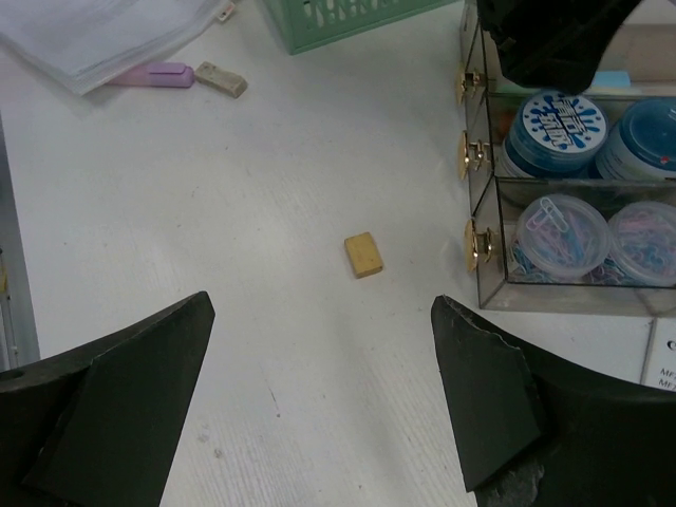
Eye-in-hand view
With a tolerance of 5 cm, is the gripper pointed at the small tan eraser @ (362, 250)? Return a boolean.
False
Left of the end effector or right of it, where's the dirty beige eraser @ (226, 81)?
Should be left.
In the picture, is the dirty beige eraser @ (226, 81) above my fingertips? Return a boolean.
True.
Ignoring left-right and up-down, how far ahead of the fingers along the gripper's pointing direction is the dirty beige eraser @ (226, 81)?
About 12.6 in, forward only.
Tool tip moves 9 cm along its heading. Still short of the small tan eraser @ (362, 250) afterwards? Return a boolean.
True
